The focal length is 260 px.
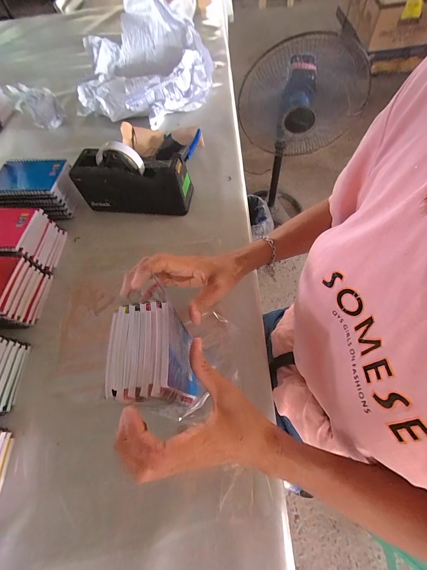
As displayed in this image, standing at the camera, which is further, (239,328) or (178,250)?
(178,250)

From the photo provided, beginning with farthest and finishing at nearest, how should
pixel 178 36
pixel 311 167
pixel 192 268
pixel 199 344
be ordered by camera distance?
pixel 311 167
pixel 178 36
pixel 192 268
pixel 199 344

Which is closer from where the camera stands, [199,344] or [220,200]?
[199,344]

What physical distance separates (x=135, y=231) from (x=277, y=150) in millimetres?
784

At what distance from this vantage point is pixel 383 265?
204mm

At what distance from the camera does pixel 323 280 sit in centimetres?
26.1

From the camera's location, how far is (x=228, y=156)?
55.3 cm

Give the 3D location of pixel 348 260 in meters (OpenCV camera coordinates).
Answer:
(0.124, -0.024, 0.235)

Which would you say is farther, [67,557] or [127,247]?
[127,247]

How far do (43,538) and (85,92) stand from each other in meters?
0.733

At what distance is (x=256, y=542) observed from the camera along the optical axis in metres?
0.274

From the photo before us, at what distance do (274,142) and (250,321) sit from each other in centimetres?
87.7

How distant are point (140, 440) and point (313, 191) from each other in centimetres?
162.5

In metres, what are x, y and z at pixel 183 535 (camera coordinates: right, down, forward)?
(-0.032, 0.264, 0.284)

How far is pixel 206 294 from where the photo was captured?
0.994 feet

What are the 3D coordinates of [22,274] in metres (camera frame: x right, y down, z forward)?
(-0.286, -0.017, 0.385)

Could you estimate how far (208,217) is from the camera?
485 mm

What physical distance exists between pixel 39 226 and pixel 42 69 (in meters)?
0.755

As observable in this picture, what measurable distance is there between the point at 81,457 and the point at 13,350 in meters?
0.174

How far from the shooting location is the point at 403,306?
18.8 cm

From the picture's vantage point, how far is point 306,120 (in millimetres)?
779

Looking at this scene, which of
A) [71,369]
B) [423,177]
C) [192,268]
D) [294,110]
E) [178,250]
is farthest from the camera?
[294,110]

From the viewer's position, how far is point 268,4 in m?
1.932
